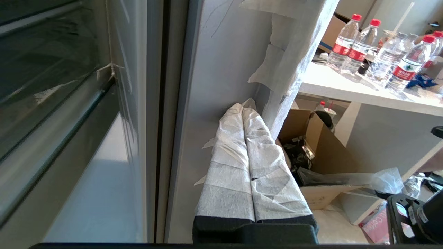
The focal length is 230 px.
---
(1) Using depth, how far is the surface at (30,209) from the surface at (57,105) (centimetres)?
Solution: 22
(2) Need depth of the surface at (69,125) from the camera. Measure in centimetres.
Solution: 50
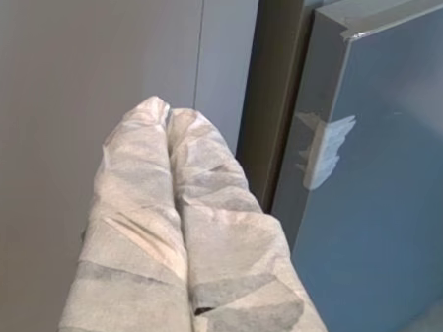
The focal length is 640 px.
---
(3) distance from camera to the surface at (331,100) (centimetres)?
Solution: 66
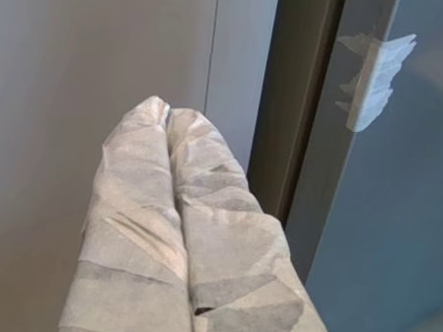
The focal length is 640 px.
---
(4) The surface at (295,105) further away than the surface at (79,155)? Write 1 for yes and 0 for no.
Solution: 1
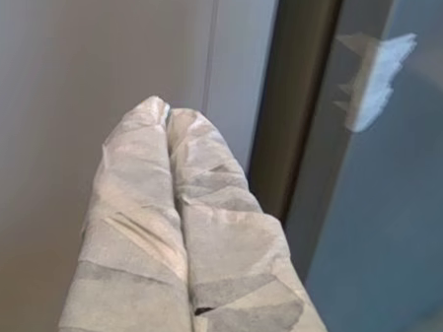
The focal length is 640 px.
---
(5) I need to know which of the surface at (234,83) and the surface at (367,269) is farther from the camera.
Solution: surface at (367,269)
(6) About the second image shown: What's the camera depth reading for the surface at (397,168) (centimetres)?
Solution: 84
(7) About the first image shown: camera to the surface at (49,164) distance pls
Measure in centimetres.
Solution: 42
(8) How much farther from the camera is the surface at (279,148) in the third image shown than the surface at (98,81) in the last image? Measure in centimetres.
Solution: 22
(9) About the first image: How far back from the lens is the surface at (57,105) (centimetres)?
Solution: 48
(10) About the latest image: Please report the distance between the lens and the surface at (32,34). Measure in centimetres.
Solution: 40
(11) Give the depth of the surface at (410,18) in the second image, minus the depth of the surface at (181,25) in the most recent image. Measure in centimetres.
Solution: 15
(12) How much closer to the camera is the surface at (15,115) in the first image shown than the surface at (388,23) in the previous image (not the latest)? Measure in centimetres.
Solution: 16
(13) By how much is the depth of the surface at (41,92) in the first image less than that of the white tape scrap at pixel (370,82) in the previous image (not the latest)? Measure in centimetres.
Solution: 13
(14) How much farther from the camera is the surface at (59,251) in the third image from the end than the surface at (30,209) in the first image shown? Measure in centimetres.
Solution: 28
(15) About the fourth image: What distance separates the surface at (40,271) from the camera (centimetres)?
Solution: 56
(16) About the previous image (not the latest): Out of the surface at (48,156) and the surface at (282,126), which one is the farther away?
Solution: surface at (282,126)
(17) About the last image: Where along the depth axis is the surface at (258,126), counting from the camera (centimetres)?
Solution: 70
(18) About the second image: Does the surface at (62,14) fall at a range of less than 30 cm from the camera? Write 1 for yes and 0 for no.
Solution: 0
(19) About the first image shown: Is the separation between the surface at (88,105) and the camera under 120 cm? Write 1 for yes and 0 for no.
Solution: 1
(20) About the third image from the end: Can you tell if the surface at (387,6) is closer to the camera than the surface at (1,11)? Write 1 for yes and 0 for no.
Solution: 0
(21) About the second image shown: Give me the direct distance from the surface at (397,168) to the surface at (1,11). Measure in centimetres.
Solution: 56
